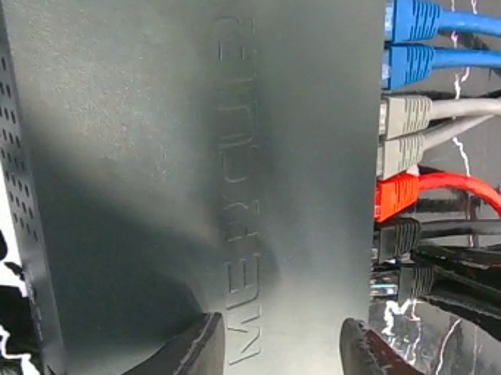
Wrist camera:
How far must I push the gripper forward so the fingertips line up with the red connector at pixel (x=395, y=193) (inches)?
2.5 inches.
does the gripper's pointing line pass within 0.65 inches of the red connector at pixel (x=395, y=193)
No.
